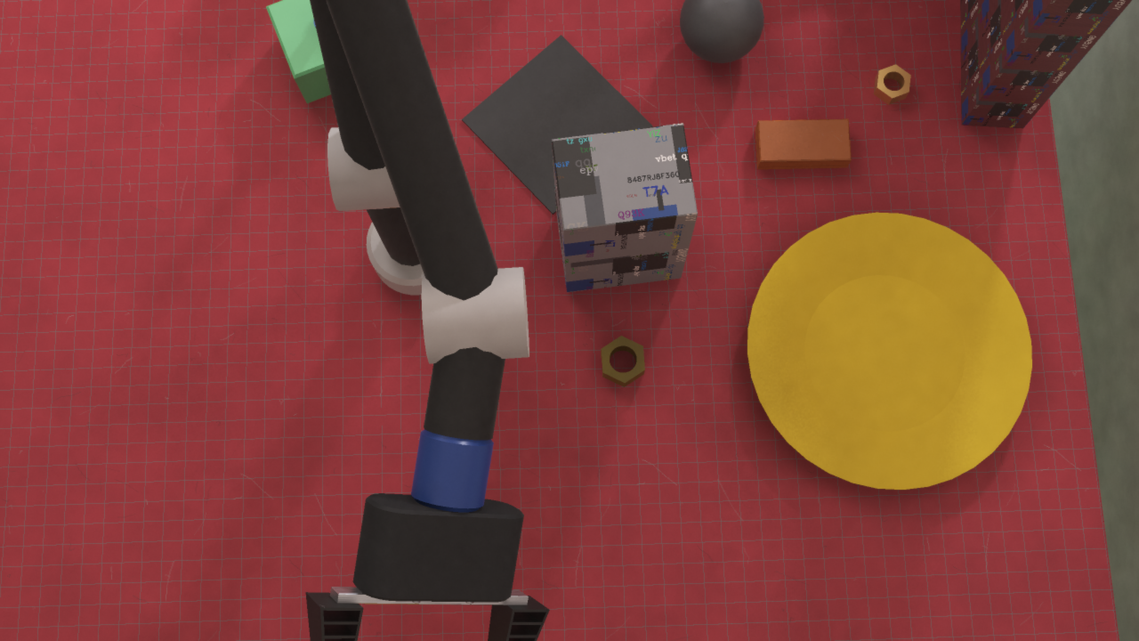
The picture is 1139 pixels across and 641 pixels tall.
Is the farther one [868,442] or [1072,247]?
[1072,247]

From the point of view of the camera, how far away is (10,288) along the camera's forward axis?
1.045 m

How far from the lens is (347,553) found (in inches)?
39.08

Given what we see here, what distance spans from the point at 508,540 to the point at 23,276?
1.650ft

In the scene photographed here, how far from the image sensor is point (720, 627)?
0.977 m

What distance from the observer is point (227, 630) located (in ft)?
3.216

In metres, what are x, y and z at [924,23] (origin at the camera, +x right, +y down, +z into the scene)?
(0.292, -0.244, 1.089)

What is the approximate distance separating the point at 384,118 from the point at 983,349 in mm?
527

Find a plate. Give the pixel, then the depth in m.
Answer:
(889, 351), 1.020 m

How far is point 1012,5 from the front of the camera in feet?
3.105

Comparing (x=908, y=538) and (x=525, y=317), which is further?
(x=908, y=538)

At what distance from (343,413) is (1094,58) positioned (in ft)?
3.209

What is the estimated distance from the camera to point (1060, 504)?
995mm

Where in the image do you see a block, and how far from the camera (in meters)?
(803,144), 1.045 meters

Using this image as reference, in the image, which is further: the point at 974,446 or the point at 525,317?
the point at 974,446

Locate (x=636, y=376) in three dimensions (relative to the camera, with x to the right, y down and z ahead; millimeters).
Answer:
(51, 42, 1008)

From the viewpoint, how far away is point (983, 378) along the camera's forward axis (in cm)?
100.9

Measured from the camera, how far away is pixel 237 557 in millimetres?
993

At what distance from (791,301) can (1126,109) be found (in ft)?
2.028
